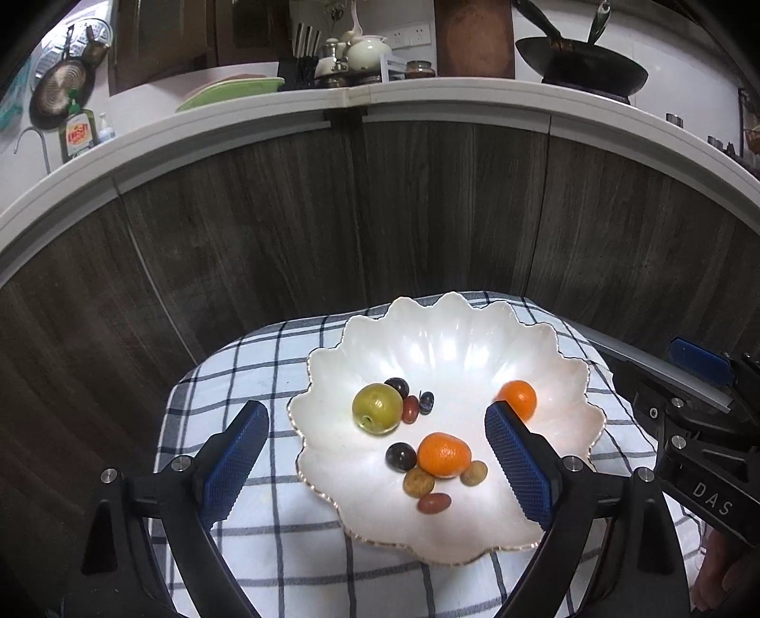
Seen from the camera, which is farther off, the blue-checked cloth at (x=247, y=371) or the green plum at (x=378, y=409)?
The blue-checked cloth

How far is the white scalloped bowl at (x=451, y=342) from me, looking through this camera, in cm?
~33.8 centimetres

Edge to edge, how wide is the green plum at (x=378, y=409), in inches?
~1.9 inches

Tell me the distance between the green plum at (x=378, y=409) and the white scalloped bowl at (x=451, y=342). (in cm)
~13.2 centimetres

